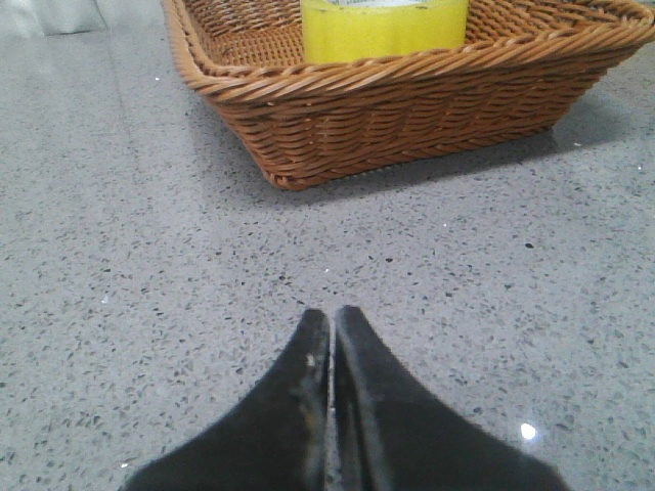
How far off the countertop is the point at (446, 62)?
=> Roughly 6.7 centimeters
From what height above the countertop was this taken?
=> Roughly 13.5 centimeters
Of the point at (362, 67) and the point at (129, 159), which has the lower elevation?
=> The point at (129, 159)
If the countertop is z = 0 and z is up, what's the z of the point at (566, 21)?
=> Roughly 4.9 centimeters
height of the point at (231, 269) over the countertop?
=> Roughly 0.0 centimeters
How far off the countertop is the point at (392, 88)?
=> Roughly 5.9 centimeters
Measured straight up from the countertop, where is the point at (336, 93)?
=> Roughly 6.3 centimeters
